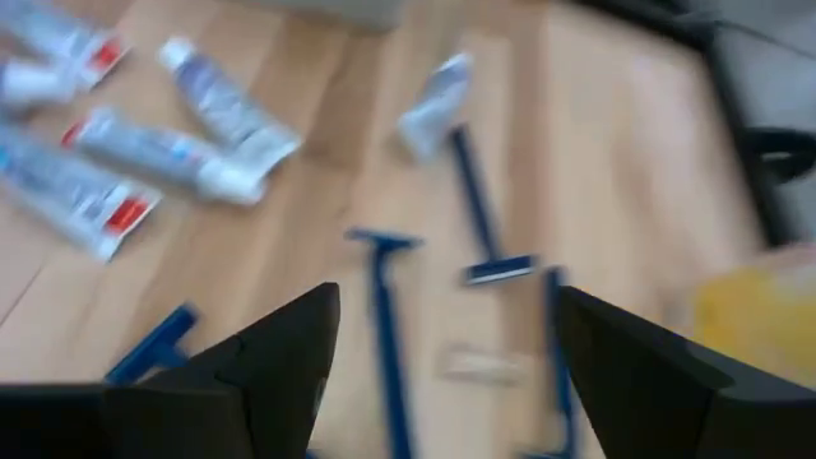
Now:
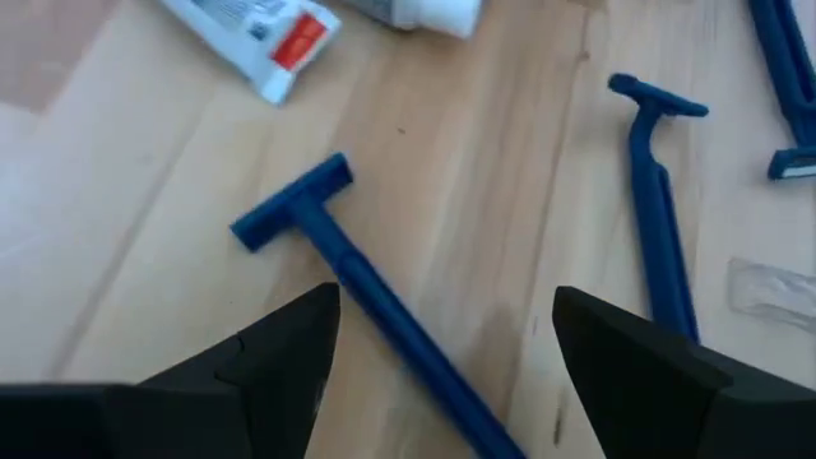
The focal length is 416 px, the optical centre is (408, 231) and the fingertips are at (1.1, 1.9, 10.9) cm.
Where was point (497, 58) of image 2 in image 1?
[283, 214]
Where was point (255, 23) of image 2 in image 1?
[89, 207]
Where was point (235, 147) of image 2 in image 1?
[67, 297]
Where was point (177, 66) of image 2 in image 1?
[21, 239]
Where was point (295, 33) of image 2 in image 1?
[123, 211]
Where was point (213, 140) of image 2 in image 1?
[48, 293]
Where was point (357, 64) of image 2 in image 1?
[173, 226]
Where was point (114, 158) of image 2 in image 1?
out of view
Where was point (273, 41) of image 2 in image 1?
[103, 218]
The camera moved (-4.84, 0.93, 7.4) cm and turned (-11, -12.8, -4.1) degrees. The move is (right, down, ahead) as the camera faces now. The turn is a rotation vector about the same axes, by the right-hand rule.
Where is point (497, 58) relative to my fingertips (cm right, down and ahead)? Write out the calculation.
Match in image 1: (283, 214)
Lens distortion: small
Corrected for the turn = (283, 214) rotated by (11, 12.8, 4.1) degrees = (382, 129)
Shift in x = 382 - 497 = -115 px
Pixels from centre = 382 - 408 = -26 px
Depth = (focal length * move right - pixels from centre * move ahead) / shift = (416 * (-4.84) - (-26) * 7.4) / (-115) = (-2013.44 - (-192.4)) / (-115) = -1821.04 / (-115) = 15.8 cm
Right of the camera = (x - centre x) * depth / focal length = (497 - 408) * 15.8 / 416 = 3.4 cm
Down from the camera = (y - centre y) * depth / focal length = (58 - 231) * 15.8 / 416 = -6.6 cm
Offset = (right, down, depth) - fingertips = (3.4, -6.6, 15.8) - (1.1, 1.9, 10.9) = (2.3, -8.5, 4.9) cm
Between the fingers? no
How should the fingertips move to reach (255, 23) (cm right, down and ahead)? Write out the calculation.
Match in image 1: (89, 207)
Lens distortion: small
Corrected for the turn = (89, 207) rotated by (11, 12.8, 4.1) degrees = (214, 115)
Shift in y = 115 - 23 = 92 px
Pixels from centre = 115 - 231 = -116 px
Depth = (focal length * move down - pixels from centre * move ahead) / shift = (416 * 0.93 - (-116) * 7.4) / 92 = (386.88 - (-858.4)) / 92 = 1245.28 / 92 = 13.5 cm
Right of the camera = (x - centre x) * depth / focal length = (255 - 408) * 13.5 / 416 = -5.0 cm
Down from the camera = (y - centre y) * depth / focal length = (23 - 231) * 13.5 / 416 = -6.8 cm
Offset = (right, down, depth) - fingertips = (-5.0, -6.8, 13.5) - (1.1, 1.9, 10.9) = (-6.1, -8.7, 2.6) cm
Between the fingers? no
